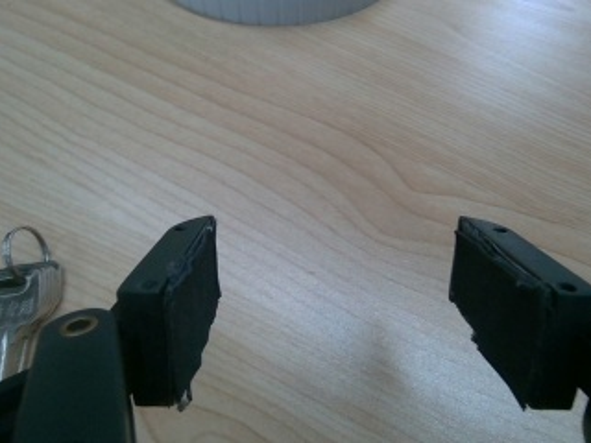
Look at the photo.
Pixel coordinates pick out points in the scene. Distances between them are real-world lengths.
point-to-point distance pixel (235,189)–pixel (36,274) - 8 centimetres
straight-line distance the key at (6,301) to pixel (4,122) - 9 centimetres
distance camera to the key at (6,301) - 13 centimetres
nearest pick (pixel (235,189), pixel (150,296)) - Pixel (150,296)
